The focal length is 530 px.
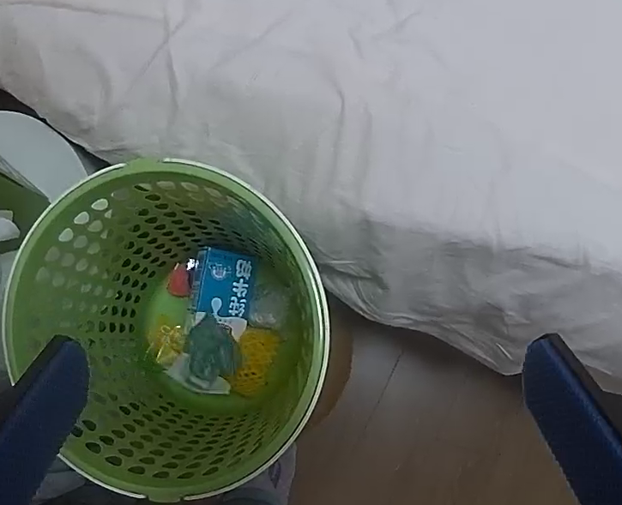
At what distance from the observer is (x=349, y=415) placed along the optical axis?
34.85 inches

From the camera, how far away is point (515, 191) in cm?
40.2

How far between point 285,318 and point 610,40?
0.464 m

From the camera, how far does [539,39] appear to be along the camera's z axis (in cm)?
42.9

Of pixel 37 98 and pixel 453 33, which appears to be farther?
pixel 37 98

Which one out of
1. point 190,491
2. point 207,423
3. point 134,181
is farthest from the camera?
point 207,423

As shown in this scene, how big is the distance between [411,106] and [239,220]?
182mm

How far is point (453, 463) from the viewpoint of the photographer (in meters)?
0.866

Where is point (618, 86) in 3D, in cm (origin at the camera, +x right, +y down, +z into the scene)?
(28.8, -14.7, 41.6)

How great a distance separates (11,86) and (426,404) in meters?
0.791

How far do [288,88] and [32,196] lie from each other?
0.290 m

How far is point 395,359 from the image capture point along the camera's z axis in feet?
2.919

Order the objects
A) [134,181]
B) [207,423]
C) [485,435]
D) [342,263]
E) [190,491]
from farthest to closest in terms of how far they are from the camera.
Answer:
1. [485,435]
2. [207,423]
3. [342,263]
4. [134,181]
5. [190,491]

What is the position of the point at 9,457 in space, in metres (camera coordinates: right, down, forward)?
(-0.051, 0.037, 0.076)

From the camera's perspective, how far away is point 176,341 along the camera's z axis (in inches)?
23.92

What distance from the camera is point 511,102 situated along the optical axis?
41.7 centimetres

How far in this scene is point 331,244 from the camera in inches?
17.80

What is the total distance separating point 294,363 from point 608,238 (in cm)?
36.4

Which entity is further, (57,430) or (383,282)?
(383,282)

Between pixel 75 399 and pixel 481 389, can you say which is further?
pixel 481 389

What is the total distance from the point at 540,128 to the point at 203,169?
281 millimetres

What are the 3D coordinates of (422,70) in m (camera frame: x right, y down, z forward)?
(0.096, -0.154, 0.428)

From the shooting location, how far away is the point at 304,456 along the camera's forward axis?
0.879 m
